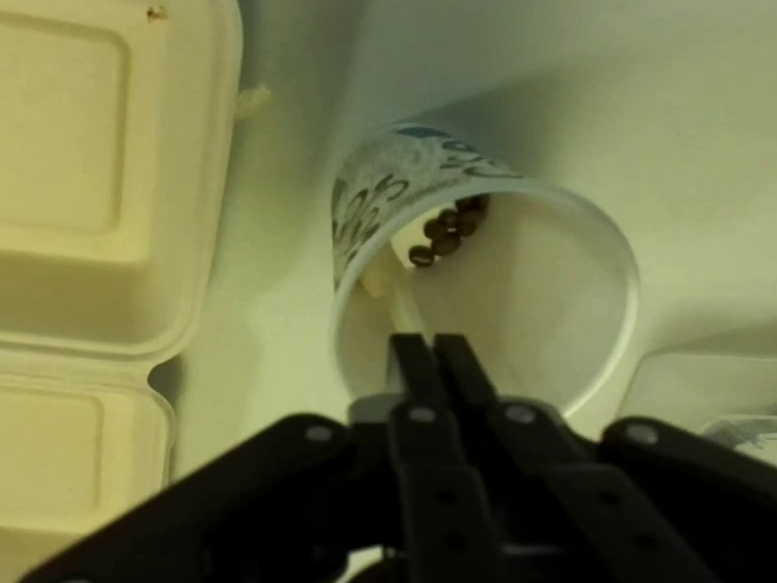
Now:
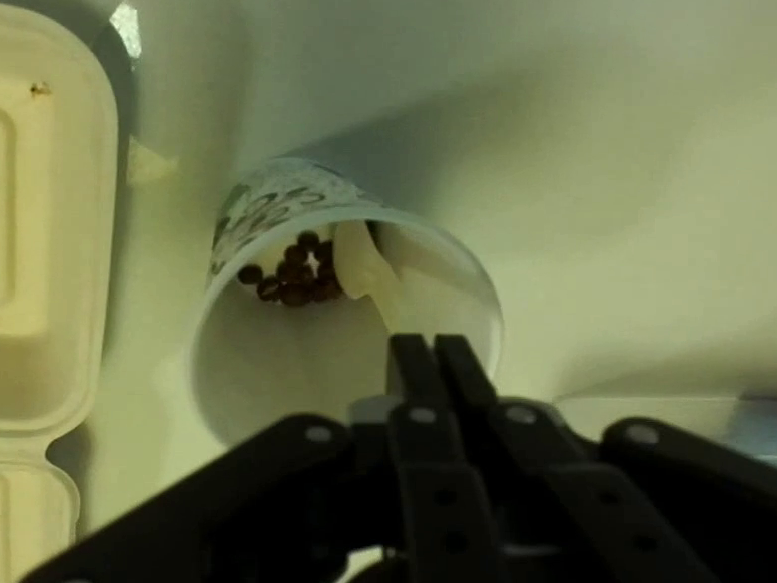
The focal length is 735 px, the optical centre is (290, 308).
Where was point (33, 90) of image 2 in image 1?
[150, 14]
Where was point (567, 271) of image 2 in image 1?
[674, 222]
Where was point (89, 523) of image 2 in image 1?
[181, 452]
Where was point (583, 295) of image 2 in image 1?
[688, 247]
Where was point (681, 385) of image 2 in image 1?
out of view
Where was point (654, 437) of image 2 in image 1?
on the gripper
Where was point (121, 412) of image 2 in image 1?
[214, 344]
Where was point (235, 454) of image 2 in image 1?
on the gripper
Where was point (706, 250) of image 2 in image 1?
out of view
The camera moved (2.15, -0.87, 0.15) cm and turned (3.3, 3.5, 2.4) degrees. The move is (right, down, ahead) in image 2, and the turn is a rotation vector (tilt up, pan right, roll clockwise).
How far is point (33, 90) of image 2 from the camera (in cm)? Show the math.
In image 1: (150, 14)
Lens distortion: small
Without the rotation = (150, 14) rotated by (-3.3, -3.5, -2.4) degrees = (95, 65)
Shift in x = 95 - 33 = 62 px
Pixels from centre = 95 - 290 = -195 px
Depth = (focal length * move right - pixels from centre * move ahead) / shift = (735 * 2.15 - (-195) * 0.15) / 62 = (1580.25 - (-29.25)) / 62 = 1609.5 / 62 = 26.0 cm
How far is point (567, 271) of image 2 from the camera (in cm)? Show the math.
In image 1: (674, 222)
Lens distortion: small
Without the rotation = (674, 222) rotated by (-3.3, -3.5, -2.4) degrees = (614, 252)
Shift in x = 614 - 567 = 47 px
Pixels from centre = 614 - 290 = 324 px
Depth = (focal length * move right - pixels from centre * move ahead) / shift = (735 * 2.15 - 324 * 0.15) / 47 = (1580.25 - 48.6) / 47 = 1531.65 / 47 = 32.6 cm
